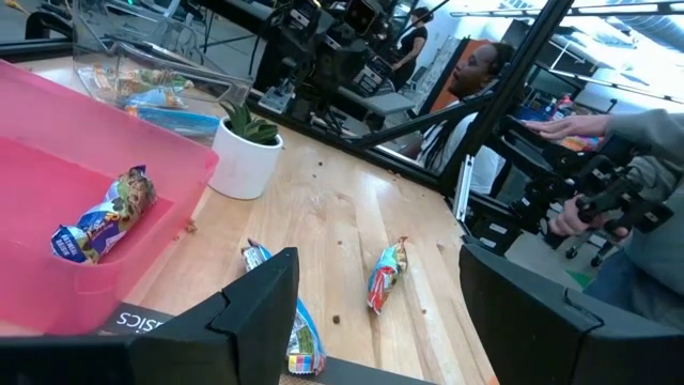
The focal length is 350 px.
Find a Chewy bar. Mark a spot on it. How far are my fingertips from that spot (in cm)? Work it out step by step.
Where the fingertips would meet: at (376, 256), depth ~ 11.0 cm
Chewy bar: at (83, 241), depth ~ 22.8 cm
Ahead = object depth - fingertip depth = 22.8 - 11.0 = 11.8 cm
Right of the fingertips ~ -18.4 cm
Down from the fingertips ~ 1.1 cm
Distance = sqrt(ahead**2 + right**2 + down**2) = sqrt(11.8**2 + (-18.4)**2 + 1.1**2) = 21.9 cm
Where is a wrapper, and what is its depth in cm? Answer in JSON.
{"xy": [305, 353], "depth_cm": 24.1}
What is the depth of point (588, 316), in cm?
6.2
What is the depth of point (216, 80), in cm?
45.9
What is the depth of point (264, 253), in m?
0.309
